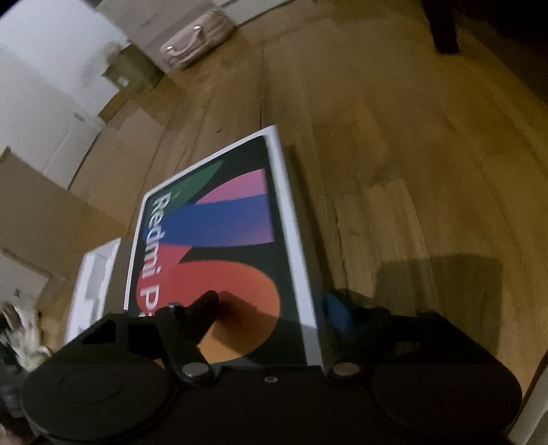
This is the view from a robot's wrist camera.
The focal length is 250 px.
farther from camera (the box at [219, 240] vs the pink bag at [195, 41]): the pink bag
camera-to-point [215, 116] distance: 16.0 in
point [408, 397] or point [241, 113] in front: point [408, 397]
